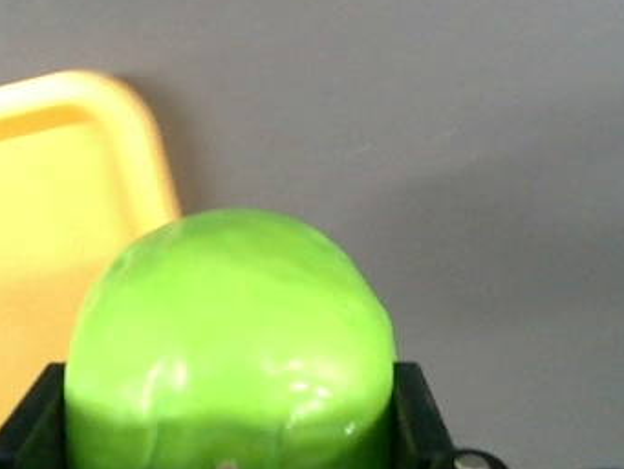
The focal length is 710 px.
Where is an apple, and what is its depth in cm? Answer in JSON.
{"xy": [229, 378], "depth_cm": 12.6}
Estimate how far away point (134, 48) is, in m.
0.335
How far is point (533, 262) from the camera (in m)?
0.349
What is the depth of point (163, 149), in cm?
34.1
